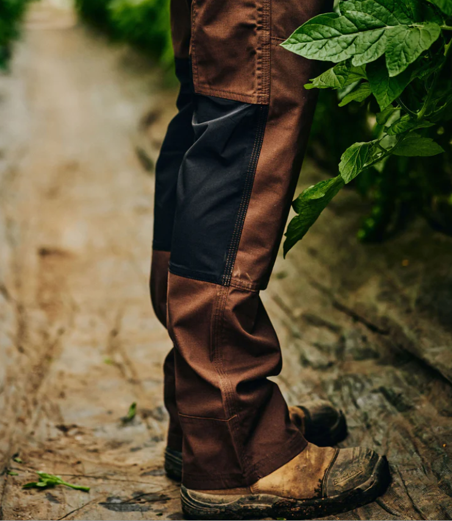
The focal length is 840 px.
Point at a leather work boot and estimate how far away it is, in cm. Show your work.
Location: (301, 417)
Edges: (165, 464), (344, 415)
Apparent size = √((344 − 165)² + (464 − 415)²) = 186 px
Physical size ≈ 30.1 cm
Depth = focal length × physical size / apparent size = 840 × 30.1 / 186 = 135.9 cm
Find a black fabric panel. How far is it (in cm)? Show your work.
Location: (172, 159)
Edges: (158, 248), (189, 60)
Apparent size = √((189 − 158)² + (248 − 60)²) = 191 px
Physical size ≈ 29.0 cm
Depth = focal length × physical size / apparent size = 840 × 29.0 / 191 = 127.5 cm
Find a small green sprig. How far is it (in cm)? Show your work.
Location: (52, 482)
Edges: (24, 484), (89, 487)
Apparent size = √((89 − 24)² + (487 − 484)²) = 65 px
Physical size ≈ 10.0 cm
Depth = focal length × physical size / apparent size = 840 × 10.0 / 65 = 129.2 cm
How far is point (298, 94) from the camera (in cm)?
113.6
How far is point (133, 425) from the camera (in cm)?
154.7
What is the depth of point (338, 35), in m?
1.017
